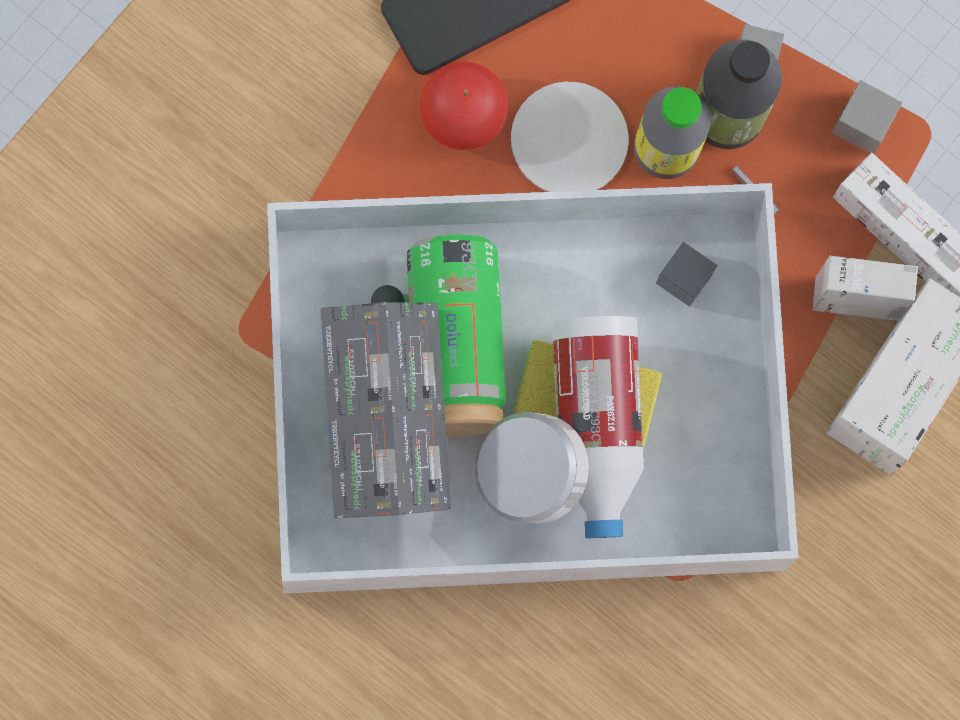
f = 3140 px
**Camera distance of the coaster at pixel (x=569, y=138)? Use metres.**
2.57

**The box at pixel (x=865, y=288) and the jar at pixel (x=464, y=325): distance? Use metres.**
0.32

**Next, the distance between pixel (x=493, y=15) and the coaster at pixel (x=569, y=138). Use metres.**
0.12

**how about the box at pixel (x=865, y=288), is it farther than 3.4 m from the camera**
No

